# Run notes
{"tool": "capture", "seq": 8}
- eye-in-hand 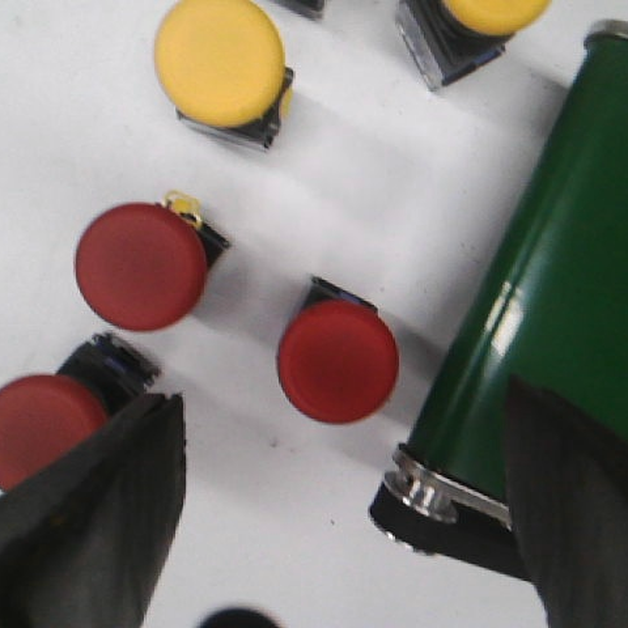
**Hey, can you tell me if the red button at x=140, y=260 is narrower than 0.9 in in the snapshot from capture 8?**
no

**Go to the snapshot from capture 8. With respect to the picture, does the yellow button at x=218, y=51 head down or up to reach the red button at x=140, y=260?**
down

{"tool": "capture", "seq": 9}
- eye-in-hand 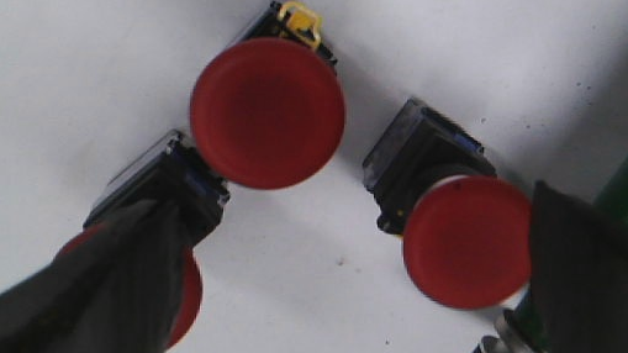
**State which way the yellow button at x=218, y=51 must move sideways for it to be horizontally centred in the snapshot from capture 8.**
right

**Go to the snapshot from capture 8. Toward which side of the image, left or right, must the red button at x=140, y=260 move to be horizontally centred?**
right

